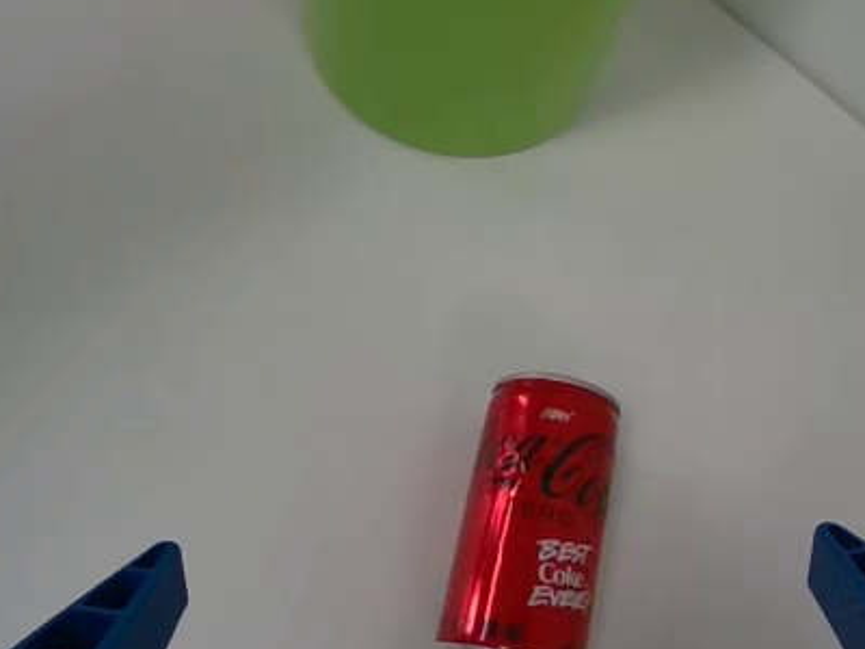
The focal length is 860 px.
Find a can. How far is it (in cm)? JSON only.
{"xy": [535, 526], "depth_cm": 28.9}
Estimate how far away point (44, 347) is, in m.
0.328
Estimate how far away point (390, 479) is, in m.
0.334
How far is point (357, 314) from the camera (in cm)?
36.1
